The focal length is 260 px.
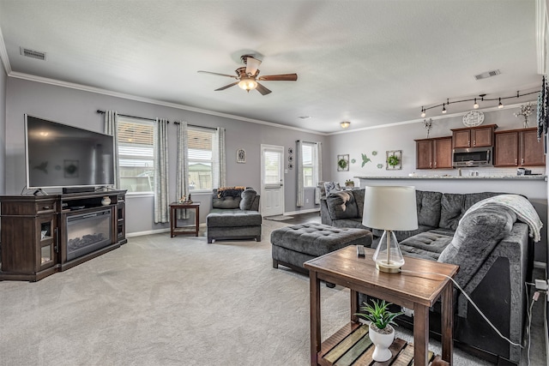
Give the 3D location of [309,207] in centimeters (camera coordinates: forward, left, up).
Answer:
(839, -113, -78)

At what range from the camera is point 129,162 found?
16.1ft

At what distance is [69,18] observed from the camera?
2.49 m

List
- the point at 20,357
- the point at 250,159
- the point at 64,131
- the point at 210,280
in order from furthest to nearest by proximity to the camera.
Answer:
the point at 250,159 > the point at 64,131 > the point at 210,280 > the point at 20,357

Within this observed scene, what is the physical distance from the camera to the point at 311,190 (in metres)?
8.45

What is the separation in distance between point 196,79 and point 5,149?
2.85 meters

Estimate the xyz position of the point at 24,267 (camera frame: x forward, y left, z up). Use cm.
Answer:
(282, 274, -93)

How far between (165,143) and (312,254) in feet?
12.6

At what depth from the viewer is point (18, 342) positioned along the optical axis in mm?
1738

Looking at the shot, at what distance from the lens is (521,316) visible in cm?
142

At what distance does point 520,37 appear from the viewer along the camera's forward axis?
2.81m

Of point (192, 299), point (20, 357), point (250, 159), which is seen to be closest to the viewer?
point (20, 357)

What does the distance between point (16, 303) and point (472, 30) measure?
16.9 ft

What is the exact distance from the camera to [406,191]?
4.11 ft

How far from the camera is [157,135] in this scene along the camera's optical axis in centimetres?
510

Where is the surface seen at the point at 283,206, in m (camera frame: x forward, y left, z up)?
(7.59, -0.27, -0.68)

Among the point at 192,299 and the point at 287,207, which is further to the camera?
the point at 287,207

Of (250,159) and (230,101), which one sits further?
(250,159)

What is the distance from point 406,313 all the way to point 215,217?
3.25 metres

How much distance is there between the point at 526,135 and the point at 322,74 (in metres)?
4.73

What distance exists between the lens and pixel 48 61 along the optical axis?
3.39 meters

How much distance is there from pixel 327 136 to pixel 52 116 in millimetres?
7286
